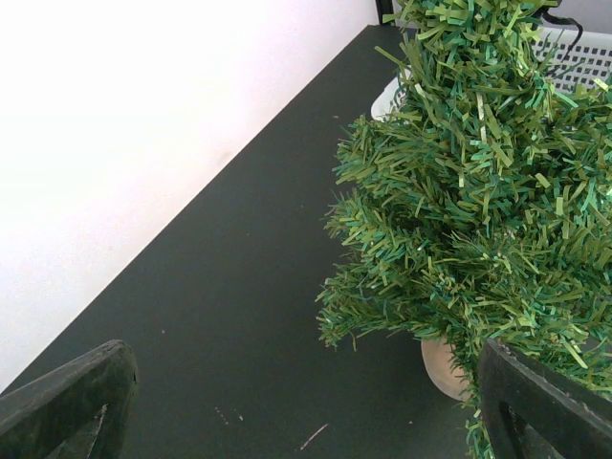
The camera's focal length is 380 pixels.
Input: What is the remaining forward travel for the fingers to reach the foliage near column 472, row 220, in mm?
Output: 103 mm.
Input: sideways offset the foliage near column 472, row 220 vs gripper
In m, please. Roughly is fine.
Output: Right 0.08 m.
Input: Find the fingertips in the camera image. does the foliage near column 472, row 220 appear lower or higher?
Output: Higher.
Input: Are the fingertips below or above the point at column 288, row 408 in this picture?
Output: Above.
